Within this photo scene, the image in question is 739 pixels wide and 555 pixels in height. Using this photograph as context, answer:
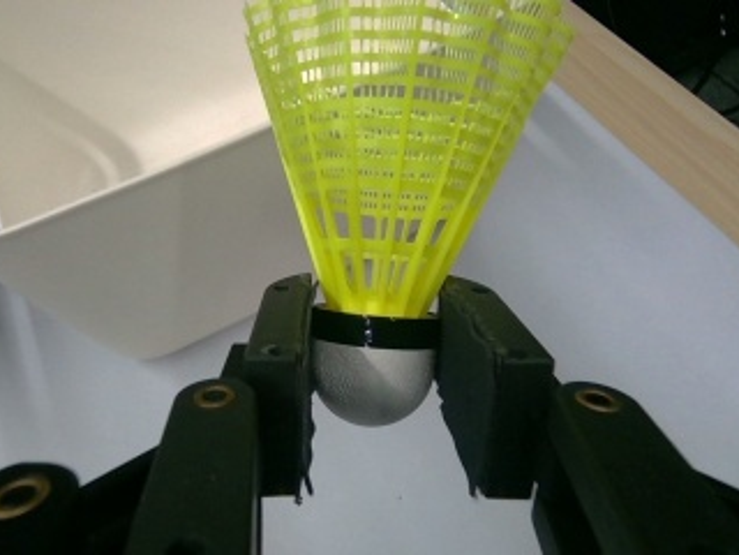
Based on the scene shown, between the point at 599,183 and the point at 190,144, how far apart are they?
27.3 centimetres

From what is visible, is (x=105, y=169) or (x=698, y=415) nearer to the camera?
(x=698, y=415)

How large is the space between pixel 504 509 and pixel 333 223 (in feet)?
0.695

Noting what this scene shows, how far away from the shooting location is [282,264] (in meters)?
0.245

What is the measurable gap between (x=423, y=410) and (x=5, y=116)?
0.910 ft

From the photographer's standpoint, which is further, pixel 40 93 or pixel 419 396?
pixel 40 93

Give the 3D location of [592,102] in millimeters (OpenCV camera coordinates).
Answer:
(167, -132, 394)

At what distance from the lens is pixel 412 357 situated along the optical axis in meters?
0.092

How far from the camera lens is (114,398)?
26.6 cm

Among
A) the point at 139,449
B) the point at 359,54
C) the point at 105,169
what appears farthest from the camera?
the point at 105,169

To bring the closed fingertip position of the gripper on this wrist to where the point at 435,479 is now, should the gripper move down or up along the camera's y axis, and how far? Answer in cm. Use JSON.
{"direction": "down", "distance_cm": 9.3}

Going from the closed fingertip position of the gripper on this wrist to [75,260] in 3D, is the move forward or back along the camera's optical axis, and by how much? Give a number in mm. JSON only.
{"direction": "forward", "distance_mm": 51}

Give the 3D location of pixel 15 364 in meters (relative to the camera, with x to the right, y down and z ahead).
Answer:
(-0.207, 0.051, 0.274)

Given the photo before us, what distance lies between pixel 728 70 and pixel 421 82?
5.266 ft

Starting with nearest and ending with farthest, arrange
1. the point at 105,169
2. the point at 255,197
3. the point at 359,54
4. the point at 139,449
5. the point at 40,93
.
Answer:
the point at 359,54 → the point at 255,197 → the point at 139,449 → the point at 40,93 → the point at 105,169

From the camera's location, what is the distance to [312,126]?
0.082 metres

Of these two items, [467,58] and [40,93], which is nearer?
[467,58]

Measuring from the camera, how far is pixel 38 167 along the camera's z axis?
272 mm

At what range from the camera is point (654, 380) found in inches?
10.84

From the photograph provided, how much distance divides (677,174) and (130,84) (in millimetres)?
372

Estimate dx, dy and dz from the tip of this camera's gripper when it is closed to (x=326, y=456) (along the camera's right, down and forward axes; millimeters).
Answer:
(-21, 85, 142)

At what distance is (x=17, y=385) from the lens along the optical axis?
268mm

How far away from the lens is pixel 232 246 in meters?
0.208

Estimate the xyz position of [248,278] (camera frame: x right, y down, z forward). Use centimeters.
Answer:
(-5.9, 0.1, 23.9)

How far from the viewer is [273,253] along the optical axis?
231 millimetres

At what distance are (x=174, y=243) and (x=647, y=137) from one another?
1.138ft

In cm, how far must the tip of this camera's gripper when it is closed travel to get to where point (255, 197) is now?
9.3
